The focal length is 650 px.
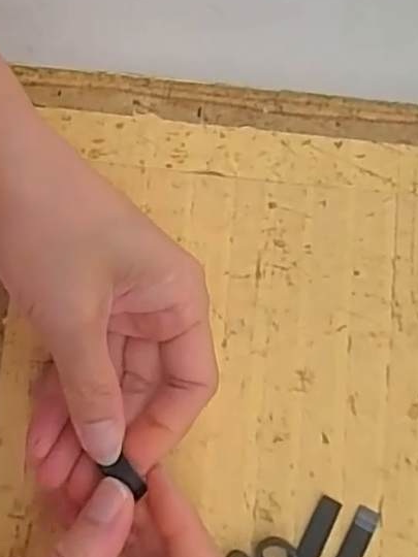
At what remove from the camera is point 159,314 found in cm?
23.7

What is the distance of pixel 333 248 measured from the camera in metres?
0.301

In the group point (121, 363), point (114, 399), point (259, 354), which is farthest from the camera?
point (259, 354)

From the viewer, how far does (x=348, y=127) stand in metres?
0.307

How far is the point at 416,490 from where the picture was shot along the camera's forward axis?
29.4cm

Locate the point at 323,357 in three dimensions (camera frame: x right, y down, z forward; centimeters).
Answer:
(5.0, 3.3, 29.6)

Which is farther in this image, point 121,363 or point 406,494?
point 406,494

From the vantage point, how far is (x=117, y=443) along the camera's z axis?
0.244 meters

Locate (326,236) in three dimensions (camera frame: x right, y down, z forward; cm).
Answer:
(5.3, -2.0, 30.1)

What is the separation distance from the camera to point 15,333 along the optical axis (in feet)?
0.922

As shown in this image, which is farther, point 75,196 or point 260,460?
point 260,460

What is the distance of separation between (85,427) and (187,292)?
2.46 inches

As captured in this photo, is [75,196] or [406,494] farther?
[406,494]

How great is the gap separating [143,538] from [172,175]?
151mm

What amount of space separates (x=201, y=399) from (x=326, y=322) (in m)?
0.076

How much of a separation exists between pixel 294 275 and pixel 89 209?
0.116 meters

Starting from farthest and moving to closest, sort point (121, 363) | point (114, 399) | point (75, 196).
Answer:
point (121, 363), point (114, 399), point (75, 196)

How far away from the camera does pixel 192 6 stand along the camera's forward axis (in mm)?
325

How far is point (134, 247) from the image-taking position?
0.226 meters

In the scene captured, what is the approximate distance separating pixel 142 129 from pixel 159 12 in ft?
0.234

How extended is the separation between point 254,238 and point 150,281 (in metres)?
0.082

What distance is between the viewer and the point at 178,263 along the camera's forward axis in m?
0.236

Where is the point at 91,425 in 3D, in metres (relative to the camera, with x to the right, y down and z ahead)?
(-0.044, 0.053, 0.241)
